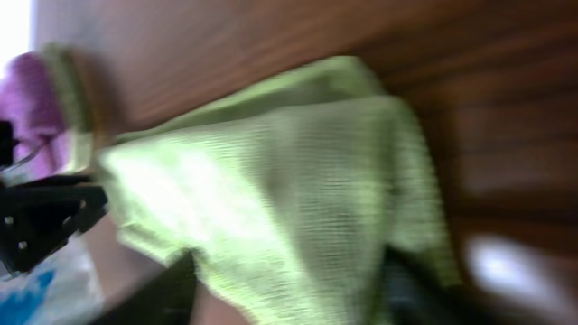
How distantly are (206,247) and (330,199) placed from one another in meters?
0.10

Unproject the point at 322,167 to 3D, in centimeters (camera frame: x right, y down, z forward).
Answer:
(1.0, 0.2, 7.9)

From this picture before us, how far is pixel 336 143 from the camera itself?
0.254 feet

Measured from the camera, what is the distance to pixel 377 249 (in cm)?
8.0

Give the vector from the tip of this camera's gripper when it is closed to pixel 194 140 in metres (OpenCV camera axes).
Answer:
(-0.038, -0.044, 0.027)

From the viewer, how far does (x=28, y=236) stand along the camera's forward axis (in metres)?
0.23

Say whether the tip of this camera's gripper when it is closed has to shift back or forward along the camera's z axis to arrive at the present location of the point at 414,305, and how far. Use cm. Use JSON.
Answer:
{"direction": "back", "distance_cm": 3.1}

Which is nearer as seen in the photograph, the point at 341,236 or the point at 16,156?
the point at 341,236

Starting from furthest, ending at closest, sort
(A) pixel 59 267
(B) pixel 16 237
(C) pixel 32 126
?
(A) pixel 59 267
(C) pixel 32 126
(B) pixel 16 237

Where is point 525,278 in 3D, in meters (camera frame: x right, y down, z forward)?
(0.057, 0.028, 0.069)

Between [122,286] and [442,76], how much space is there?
619 millimetres

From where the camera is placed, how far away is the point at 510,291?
7.2cm

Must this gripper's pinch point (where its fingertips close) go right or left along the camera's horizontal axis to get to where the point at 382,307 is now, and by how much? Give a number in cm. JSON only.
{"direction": "right", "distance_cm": 2.7}

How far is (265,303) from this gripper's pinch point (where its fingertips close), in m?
0.03

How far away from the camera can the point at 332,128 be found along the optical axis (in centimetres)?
7.8

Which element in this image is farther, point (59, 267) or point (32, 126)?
point (59, 267)

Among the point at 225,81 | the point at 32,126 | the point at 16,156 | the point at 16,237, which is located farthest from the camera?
the point at 32,126

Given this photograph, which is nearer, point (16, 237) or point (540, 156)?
point (540, 156)

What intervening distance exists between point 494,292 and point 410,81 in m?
0.06

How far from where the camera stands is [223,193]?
0.12 meters

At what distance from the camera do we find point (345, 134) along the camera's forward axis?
0.08 m

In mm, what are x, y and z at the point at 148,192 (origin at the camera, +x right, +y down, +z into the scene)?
(-90, 20, 190)

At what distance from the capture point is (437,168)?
7.6cm

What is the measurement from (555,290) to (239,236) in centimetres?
9.8

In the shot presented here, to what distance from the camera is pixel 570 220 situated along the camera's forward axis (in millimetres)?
60

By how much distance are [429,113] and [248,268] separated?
0.300 ft
